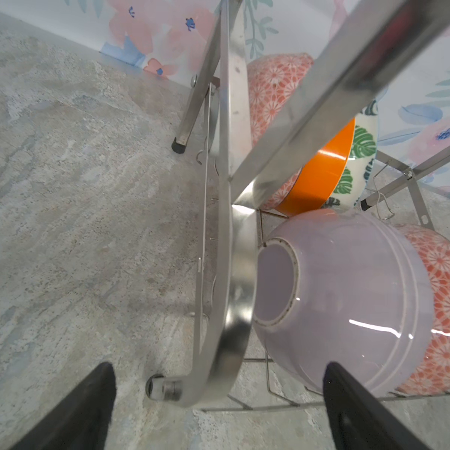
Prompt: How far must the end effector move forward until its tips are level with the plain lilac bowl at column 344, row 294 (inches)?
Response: 1.4in.

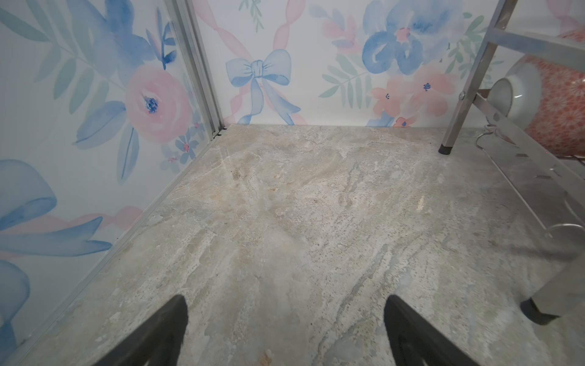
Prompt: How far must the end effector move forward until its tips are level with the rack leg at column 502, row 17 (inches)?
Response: 8.3in.

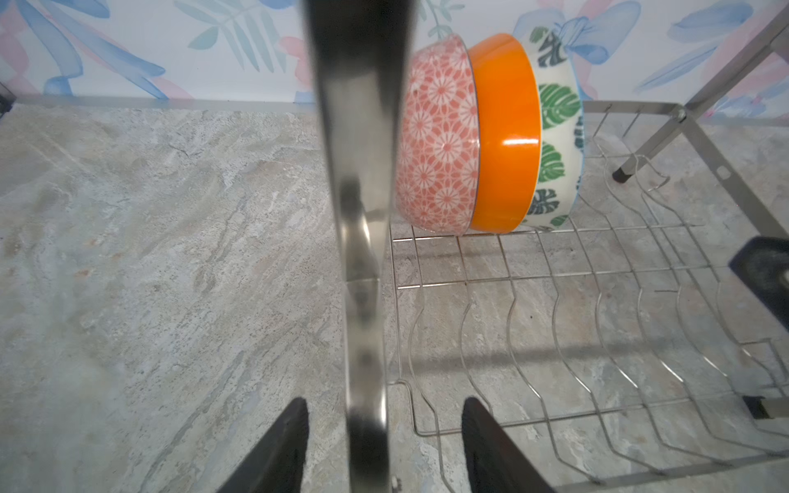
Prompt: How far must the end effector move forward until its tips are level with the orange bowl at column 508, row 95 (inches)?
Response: 3.9in.

